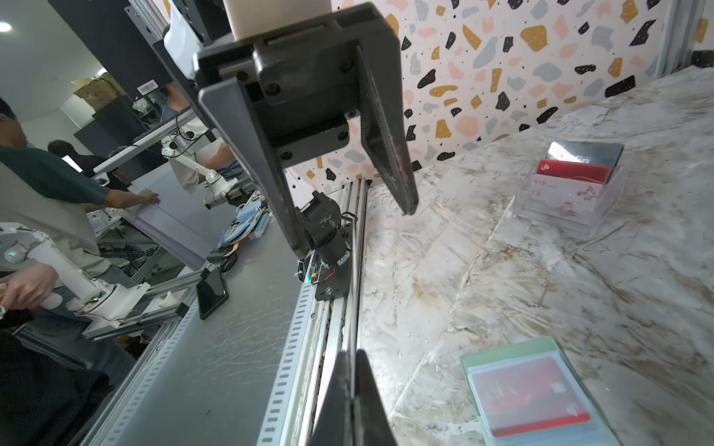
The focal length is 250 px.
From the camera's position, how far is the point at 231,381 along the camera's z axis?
43.6 centimetres

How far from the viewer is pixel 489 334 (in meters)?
0.32

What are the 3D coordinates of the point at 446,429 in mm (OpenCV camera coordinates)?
(102, 211, 269)

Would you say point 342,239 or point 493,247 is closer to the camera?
point 493,247

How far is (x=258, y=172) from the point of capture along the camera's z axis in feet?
0.36

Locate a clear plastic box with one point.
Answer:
[602,216]

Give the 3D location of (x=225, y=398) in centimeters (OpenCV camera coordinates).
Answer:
(-21.1, 28.0, 41.9)

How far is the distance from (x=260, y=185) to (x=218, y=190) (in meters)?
1.33

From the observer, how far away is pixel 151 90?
2.333ft

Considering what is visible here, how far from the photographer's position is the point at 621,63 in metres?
0.56

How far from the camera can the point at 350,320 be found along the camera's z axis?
422 mm

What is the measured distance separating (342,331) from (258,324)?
19.9cm

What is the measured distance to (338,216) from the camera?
48.1cm

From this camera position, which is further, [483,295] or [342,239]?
[342,239]

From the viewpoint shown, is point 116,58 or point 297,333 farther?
point 116,58

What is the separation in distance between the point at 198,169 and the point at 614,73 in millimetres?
1482

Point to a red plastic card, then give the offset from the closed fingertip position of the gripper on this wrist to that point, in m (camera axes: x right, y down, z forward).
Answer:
(529, 394), offset (0.180, 0.114, 0.157)

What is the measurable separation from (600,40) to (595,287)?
55.3 cm

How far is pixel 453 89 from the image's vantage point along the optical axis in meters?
0.63
